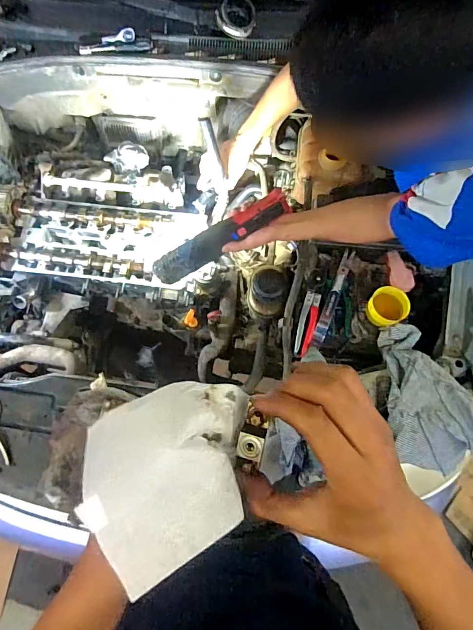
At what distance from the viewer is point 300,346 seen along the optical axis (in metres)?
0.76

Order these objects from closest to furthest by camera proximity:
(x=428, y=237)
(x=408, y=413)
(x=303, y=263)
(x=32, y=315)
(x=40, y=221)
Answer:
(x=428, y=237) < (x=408, y=413) < (x=303, y=263) < (x=40, y=221) < (x=32, y=315)

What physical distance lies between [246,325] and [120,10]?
815 mm

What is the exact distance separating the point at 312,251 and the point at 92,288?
59.1 cm

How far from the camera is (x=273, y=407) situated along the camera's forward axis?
28.1 centimetres

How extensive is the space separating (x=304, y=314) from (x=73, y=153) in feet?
2.77

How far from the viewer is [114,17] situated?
0.82 metres

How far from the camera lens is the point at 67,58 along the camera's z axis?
820mm

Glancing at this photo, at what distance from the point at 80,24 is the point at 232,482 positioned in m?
1.04

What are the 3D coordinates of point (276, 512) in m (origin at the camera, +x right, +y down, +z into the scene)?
(0.028, 0.141, 0.295)

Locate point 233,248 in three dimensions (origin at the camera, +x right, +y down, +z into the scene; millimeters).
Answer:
(-7, -131, 741)

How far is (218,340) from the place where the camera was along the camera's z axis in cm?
97.7

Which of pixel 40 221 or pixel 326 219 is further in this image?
pixel 40 221

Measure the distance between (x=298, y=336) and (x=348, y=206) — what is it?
0.27 meters

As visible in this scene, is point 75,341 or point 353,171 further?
point 75,341

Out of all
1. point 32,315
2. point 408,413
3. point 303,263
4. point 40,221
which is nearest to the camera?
point 408,413

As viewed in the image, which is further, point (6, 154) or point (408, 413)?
point (6, 154)

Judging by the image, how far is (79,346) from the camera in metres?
1.10

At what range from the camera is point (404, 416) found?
0.69 meters

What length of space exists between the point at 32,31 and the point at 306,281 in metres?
0.87

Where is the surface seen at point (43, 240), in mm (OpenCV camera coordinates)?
(-469, -183, 908)

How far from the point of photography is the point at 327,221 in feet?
2.49

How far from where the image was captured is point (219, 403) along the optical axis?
0.29 metres
